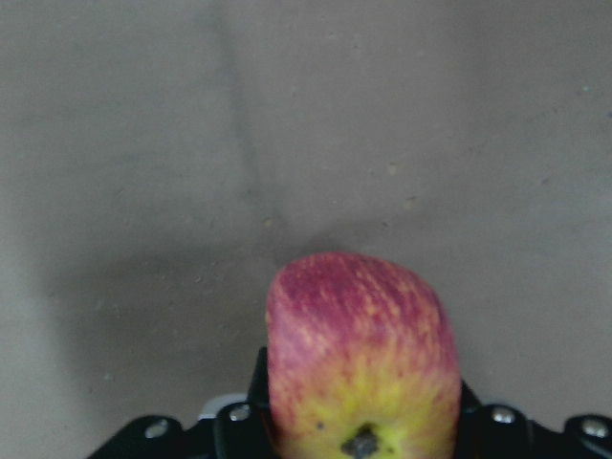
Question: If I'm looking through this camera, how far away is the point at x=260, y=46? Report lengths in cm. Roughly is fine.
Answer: Depth: 15 centimetres.

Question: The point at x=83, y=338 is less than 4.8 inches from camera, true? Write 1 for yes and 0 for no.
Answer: 0

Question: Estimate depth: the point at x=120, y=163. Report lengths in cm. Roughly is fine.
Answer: Looks like 16 centimetres.

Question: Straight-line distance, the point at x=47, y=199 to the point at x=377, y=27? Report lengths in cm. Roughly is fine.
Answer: That's roughly 13 centimetres.

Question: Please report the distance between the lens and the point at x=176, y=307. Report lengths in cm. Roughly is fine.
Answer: Approximately 17 centimetres.

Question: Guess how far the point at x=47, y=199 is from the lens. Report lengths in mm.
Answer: It's roughly 161 millimetres from the lens.

